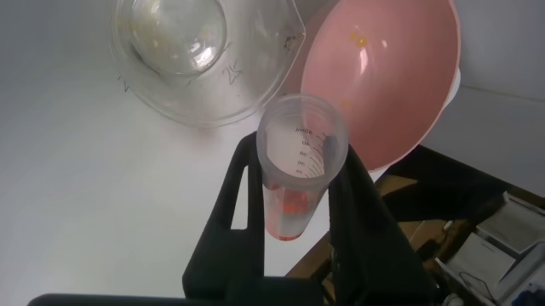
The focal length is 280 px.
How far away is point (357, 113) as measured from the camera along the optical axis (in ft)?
0.91

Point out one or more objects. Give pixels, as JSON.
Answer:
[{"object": "tube", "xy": [298, 183]}]

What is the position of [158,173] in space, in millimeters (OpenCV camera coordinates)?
(-98, 16, 241)

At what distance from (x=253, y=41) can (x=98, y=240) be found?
0.22 m

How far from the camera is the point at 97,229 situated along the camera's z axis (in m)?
0.24

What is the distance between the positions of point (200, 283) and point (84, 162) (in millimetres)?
196

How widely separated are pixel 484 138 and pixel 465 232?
1896mm

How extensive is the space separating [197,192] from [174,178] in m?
0.03

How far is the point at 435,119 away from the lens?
0.24 meters

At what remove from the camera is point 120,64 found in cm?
19.6

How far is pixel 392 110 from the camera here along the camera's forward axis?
0.27m

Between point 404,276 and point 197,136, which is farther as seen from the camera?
point 197,136

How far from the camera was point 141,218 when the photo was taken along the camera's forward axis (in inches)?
9.93

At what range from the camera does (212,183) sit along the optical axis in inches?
10.50

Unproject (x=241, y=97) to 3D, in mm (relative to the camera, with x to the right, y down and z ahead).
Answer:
(-25, -51, 242)

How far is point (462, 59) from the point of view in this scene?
0.34m

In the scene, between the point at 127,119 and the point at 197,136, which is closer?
the point at 127,119

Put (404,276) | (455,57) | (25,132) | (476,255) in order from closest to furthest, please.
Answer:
(404,276) → (25,132) → (455,57) → (476,255)
